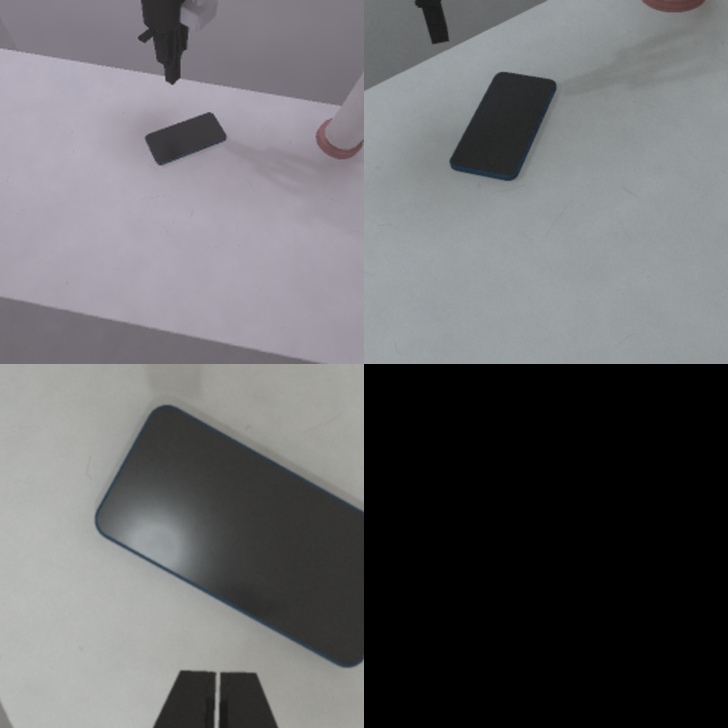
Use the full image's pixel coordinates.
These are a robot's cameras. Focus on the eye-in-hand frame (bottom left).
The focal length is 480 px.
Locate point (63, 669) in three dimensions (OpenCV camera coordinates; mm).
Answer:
(-61, 64, 255)

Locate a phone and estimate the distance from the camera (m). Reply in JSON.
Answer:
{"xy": [256, 536], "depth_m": 0.242}

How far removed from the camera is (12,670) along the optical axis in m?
0.257

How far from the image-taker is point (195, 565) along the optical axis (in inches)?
9.58

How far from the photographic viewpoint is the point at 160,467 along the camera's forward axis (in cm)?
24.6

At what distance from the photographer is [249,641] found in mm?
248

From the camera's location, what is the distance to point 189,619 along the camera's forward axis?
0.251 m

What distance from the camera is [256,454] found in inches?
9.58

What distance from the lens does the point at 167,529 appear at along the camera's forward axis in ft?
0.804

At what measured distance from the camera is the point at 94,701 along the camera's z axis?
25.3cm
